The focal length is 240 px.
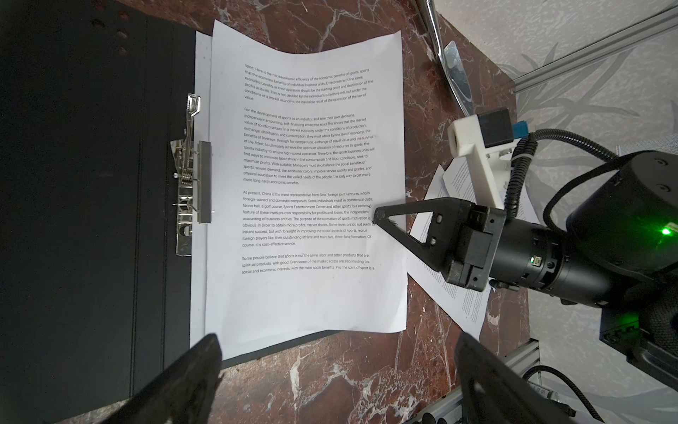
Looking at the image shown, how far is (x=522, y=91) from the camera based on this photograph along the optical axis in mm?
744

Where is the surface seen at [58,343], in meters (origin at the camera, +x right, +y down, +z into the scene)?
(-0.200, 0.088, 0.170)

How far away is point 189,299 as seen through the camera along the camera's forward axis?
21.7 cm

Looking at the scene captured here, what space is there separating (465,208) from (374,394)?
278 mm

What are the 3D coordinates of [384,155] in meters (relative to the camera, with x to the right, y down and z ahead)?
(0.054, -0.059, 0.273)

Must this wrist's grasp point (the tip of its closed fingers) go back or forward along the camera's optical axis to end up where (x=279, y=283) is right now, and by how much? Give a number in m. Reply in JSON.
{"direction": "forward", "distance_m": 0.170}

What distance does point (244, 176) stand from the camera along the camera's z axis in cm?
25.0

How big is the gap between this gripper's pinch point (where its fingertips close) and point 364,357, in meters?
0.276

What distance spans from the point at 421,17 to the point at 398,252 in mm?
451

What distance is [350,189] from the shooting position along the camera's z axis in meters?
0.280

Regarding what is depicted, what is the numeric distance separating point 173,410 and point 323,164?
0.246 metres

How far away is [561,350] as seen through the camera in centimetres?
64.1

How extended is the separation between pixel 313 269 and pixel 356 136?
157 millimetres

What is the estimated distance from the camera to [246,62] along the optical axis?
0.857 ft

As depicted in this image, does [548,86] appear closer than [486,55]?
No

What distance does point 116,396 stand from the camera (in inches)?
7.31

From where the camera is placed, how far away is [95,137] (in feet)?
0.618

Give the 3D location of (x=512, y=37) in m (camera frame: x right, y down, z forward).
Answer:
(0.446, -0.413, 0.603)

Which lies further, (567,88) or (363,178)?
(567,88)

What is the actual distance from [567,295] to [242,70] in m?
0.371

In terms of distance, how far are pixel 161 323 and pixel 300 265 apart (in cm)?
13.4

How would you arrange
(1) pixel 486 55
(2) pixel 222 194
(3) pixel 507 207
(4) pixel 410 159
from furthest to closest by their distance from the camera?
1. (1) pixel 486 55
2. (4) pixel 410 159
3. (2) pixel 222 194
4. (3) pixel 507 207

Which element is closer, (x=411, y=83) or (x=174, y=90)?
(x=174, y=90)

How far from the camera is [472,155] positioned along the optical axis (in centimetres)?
21.9

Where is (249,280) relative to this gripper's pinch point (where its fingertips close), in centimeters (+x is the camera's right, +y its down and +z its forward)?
(-9.0, 1.6, 15.2)

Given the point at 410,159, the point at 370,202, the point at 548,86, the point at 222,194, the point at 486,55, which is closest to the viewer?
the point at 222,194

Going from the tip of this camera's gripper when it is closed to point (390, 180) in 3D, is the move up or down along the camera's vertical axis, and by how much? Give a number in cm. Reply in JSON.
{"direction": "up", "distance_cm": 8.4}
